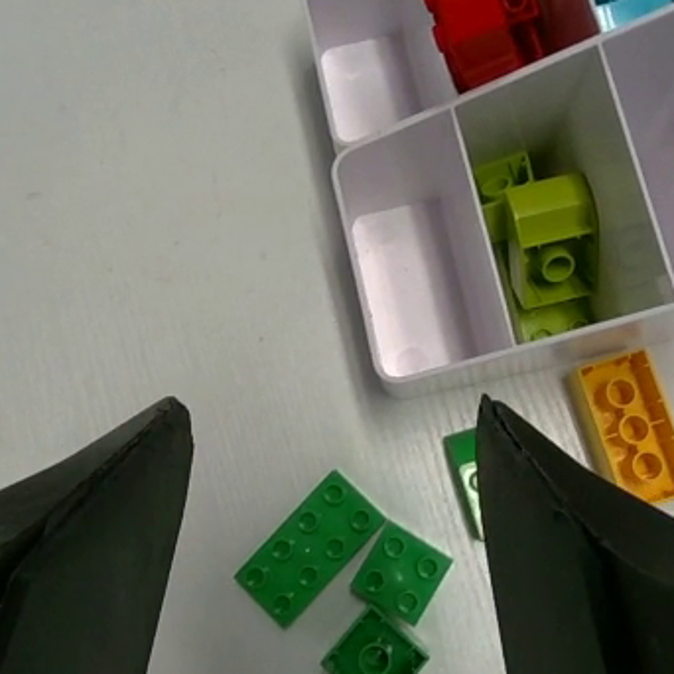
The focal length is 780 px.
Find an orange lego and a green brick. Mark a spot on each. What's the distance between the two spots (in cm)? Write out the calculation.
Orange lego: pixel (621, 404), depth ~ 33.5 cm
Green brick: pixel (336, 519), depth ~ 33.4 cm
Difference across the image ~ 13.4 cm
Depth difference = 33.5 - 33.4 = 0.1 cm
Distance = sqrt(difference across the image**2 + depth difference**2) = sqrt(13.4**2 + 0.1**2) = 13.4 cm
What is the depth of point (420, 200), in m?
0.36
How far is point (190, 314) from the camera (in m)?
0.37
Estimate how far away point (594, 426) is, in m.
0.33
